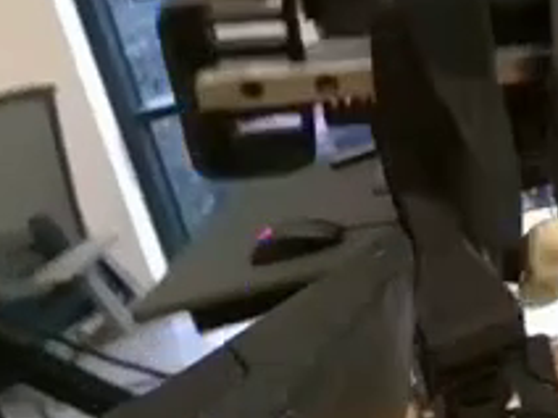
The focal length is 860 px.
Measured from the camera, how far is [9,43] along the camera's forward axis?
360.2cm

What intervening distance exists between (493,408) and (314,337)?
596 mm

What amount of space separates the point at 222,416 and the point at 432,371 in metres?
0.587

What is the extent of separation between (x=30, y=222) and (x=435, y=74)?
2.529m

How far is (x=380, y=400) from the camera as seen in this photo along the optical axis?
9.1cm

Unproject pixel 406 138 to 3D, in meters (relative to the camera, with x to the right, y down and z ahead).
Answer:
(0.033, -0.018, 0.223)

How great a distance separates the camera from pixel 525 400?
2.181ft

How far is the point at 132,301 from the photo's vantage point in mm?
2671

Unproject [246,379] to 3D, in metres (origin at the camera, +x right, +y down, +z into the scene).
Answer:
(-0.002, 0.013, 0.072)

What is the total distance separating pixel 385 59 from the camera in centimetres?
21.6

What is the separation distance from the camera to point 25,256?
2638 mm

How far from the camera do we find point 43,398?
725 mm

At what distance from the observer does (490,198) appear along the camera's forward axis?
0.180 m

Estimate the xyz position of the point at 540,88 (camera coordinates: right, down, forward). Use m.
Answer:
(0.072, -0.033, 0.228)

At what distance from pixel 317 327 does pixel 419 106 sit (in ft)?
0.460

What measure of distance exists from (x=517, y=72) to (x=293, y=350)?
0.169 m

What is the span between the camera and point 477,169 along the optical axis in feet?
0.607
